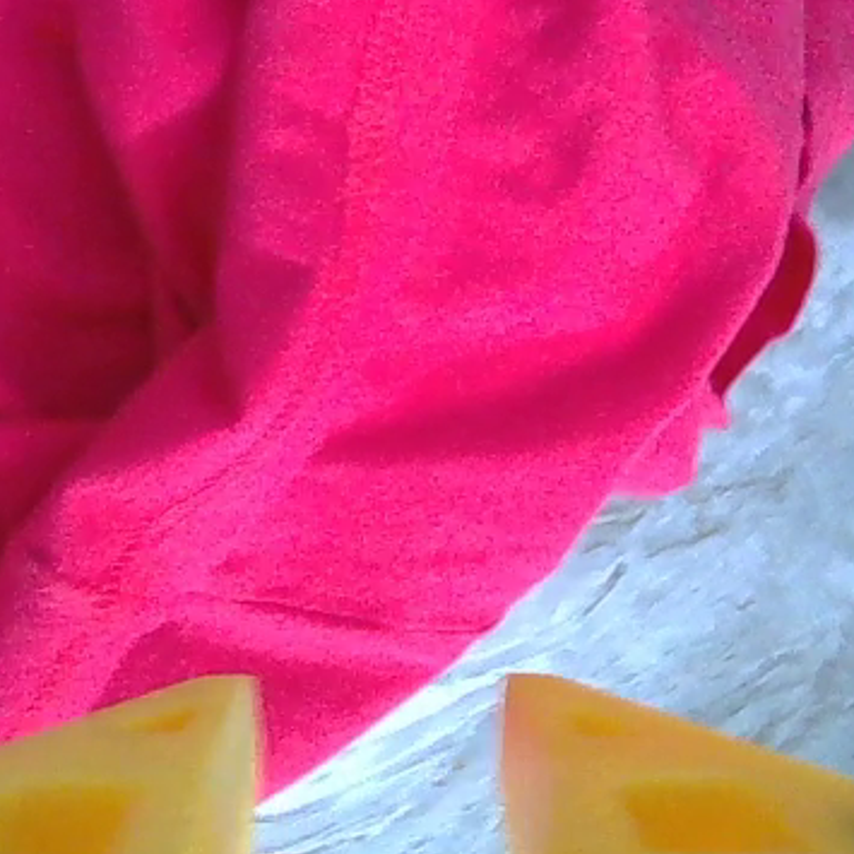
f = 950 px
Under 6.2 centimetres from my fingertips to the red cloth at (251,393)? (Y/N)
N.

